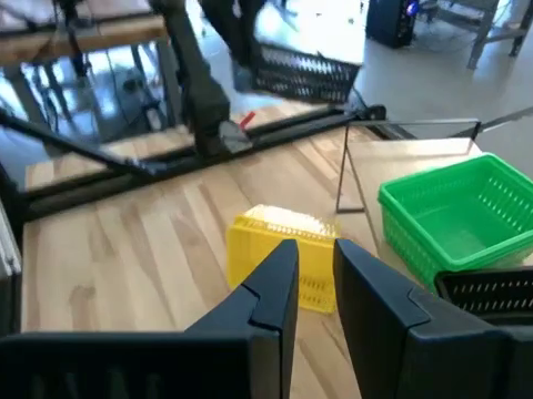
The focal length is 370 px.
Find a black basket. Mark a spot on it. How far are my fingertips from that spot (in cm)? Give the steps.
Where the fingertips would meet: at (323, 261), depth ≈ 10.9 cm
Black basket: at (307, 78), depth ≈ 45.2 cm
Forward = object depth - fingertip depth = 45.2 - 10.9 = 34.3 cm
Right of the fingertips ≈ 1.2 cm
Down from the fingertips ≈ -17.0 cm
Distance = sqrt(forward^2 + right^2 + down^2) = sqrt(34.3^2 + 1.2^2 + (-17.0)^2) = 38.3 cm
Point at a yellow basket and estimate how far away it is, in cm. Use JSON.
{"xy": [270, 225], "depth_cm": 46.7}
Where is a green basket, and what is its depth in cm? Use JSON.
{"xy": [470, 216], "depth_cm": 41.0}
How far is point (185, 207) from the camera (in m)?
0.664
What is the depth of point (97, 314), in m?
0.505
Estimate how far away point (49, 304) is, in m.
0.519
